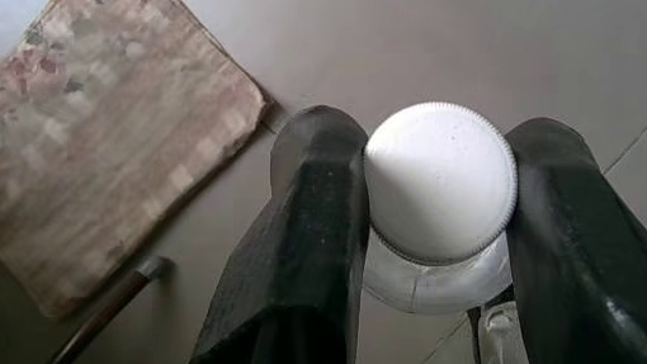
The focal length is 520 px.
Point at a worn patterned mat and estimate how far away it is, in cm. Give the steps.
Position in the image: (104, 127)
Edges: (11, 54), (167, 212)
Span in pixels = sqrt((167 - 11)**2 + (212 - 54)**2) = 222 px
Physical span ~ 29.7 cm
Depth = focal length * physical span / span in pixels = 520 * 29.7 / 222 = 69.6 cm
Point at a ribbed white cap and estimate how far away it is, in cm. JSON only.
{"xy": [439, 179], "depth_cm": 8.4}
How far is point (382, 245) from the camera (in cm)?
9.5
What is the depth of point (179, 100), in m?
0.671
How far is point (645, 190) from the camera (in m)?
0.639
